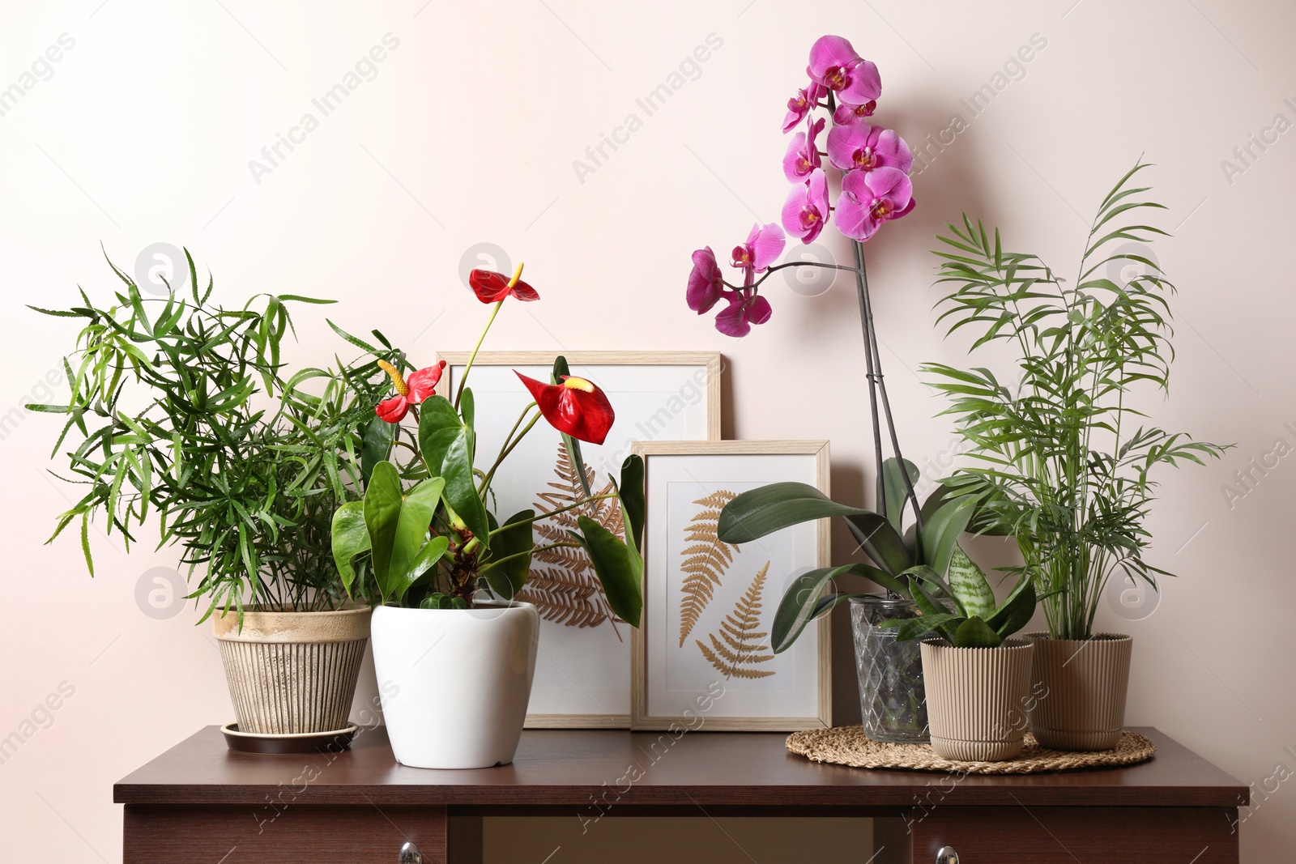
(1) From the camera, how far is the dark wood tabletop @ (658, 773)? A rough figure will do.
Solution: 1.3 m
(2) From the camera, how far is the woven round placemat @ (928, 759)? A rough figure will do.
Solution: 1.3 m
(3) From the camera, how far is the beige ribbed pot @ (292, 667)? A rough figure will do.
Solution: 1.3 m
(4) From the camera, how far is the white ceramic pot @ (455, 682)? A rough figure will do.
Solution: 1.3 m
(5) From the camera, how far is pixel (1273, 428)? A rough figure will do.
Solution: 1.5 m
